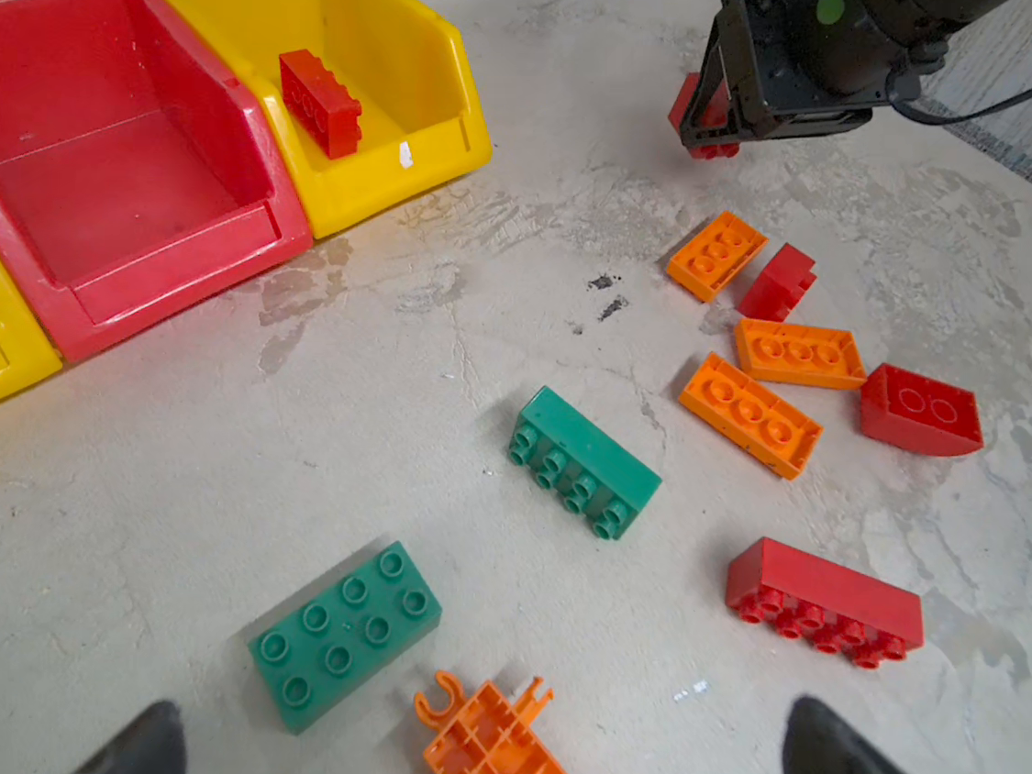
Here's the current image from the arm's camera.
[request] Starting at the green brick at (342, 637) in the picture, which direction, right or left, leads horizontally to the orange brick at (733, 404)?
[reply] right
[request] Which way, right or left in the image, would the orange brick at (733, 404) be shoved if the green brick at (342, 637) were pushed straight into it?
[reply] right
[request] If this picture were projected onto a screen, which side would the orange plate at (788, 355) be on for the audience in front: left or right?
[reply] right
